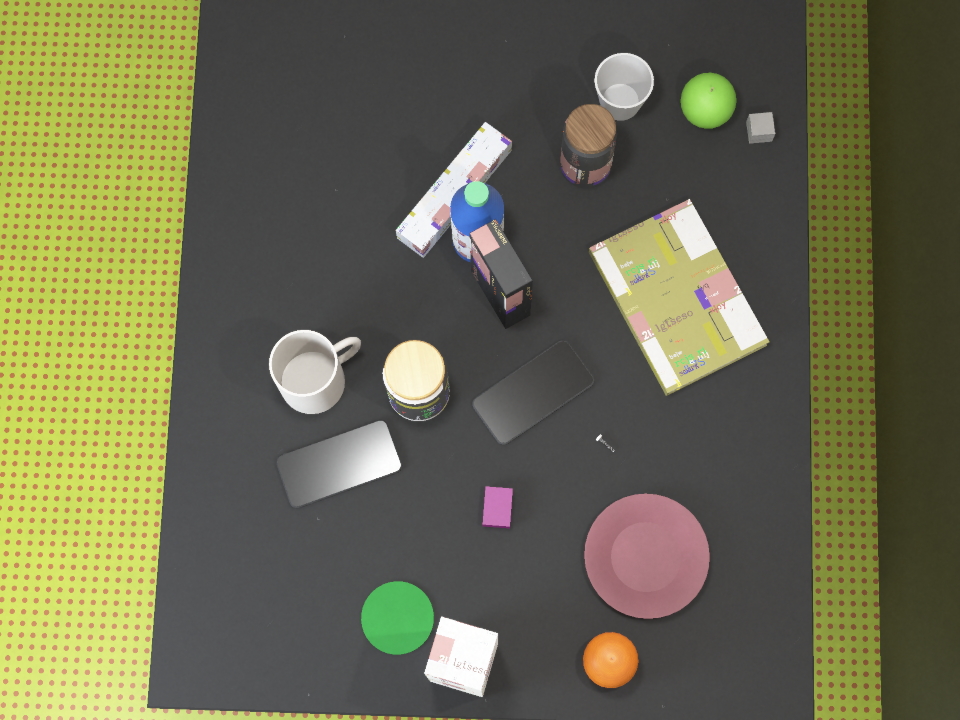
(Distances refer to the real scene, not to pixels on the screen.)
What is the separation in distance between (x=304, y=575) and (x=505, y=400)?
1.150ft

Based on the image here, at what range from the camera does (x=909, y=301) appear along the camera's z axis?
113.38 inches

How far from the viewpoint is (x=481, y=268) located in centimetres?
224.4

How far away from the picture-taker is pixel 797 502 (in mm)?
2275

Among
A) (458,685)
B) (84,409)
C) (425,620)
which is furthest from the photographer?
(84,409)

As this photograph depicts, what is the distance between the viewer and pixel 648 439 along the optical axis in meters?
2.296

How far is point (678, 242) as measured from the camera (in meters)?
2.337

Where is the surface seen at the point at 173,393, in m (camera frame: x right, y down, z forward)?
(-0.411, 0.045, 2.316)

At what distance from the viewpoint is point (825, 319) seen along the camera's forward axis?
316.2cm

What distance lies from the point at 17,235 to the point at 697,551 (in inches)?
61.85

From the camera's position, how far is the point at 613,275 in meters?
2.327

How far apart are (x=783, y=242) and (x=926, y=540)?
639mm

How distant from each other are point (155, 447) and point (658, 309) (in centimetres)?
117.3

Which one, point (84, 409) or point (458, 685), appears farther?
point (84, 409)

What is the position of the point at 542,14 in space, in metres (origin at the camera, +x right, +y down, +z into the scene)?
(0.088, -0.487, 2.438)

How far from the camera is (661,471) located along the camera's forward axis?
7.500 feet

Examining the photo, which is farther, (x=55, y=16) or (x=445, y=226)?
(x=55, y=16)
